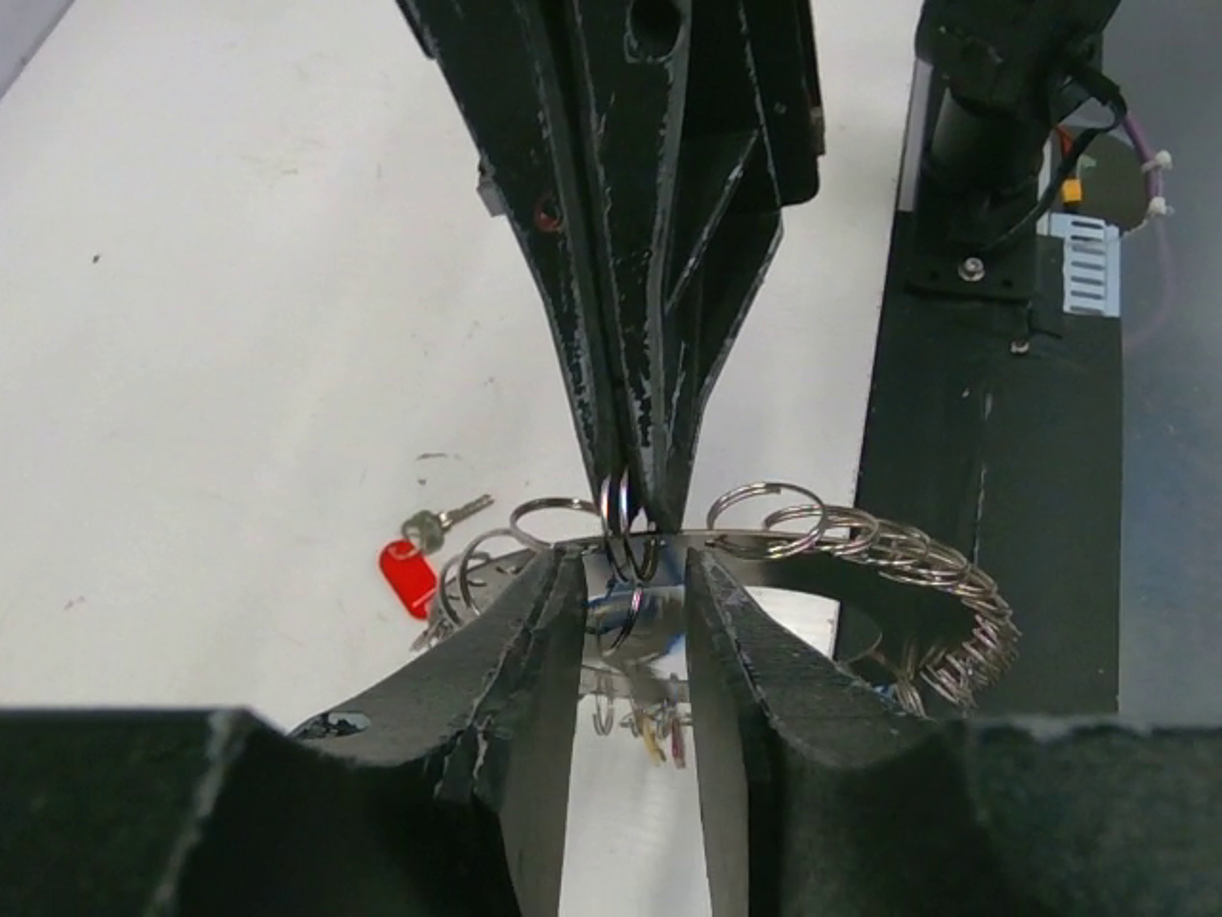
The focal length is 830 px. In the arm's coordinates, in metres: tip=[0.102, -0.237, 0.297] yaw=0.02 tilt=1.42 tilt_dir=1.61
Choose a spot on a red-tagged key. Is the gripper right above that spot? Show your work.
Red-tagged key: pixel (405, 568)
Spot straight below the gripper: (631, 569)
Gap right in the picture ≈ -0.163 m
Gap up in the picture ≈ 0.118 m
Picture right, in the arm's axes = (cos(yaw), sin(yaw)) = (cos(0.02), sin(0.02)) = (1.000, 0.020)
Picture up, in the arm's axes = (-sin(yaw), cos(yaw)) = (-0.020, 1.000)
Move = gap right · picture right + gap up · picture up = -0.163 · (1.000, 0.020) + 0.118 · (-0.020, 1.000) = (-0.165, 0.115) m
New position = tip + move = (0.102, -0.237) + (-0.165, 0.115) = (-0.063, -0.122) m
Distance to move = √((-0.165)² + 0.115²) = 0.201 m
Lined up (within 0.02 m)? 0.201 ≥ 0.02, so no
